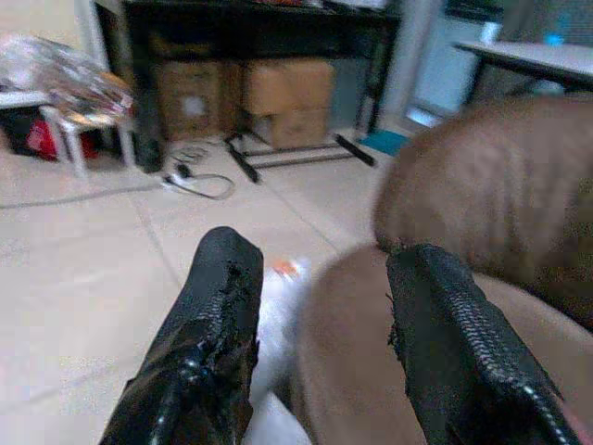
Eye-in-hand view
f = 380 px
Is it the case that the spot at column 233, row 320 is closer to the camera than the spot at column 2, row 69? yes
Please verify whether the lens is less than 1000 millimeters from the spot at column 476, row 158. yes
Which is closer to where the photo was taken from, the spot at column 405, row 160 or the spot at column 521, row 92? the spot at column 405, row 160
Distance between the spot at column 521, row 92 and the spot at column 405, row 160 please 570 millimeters
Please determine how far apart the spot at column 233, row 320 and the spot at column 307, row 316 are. 584 millimeters
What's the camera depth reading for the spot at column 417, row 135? 722 millimeters
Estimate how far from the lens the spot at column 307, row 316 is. 631 millimeters
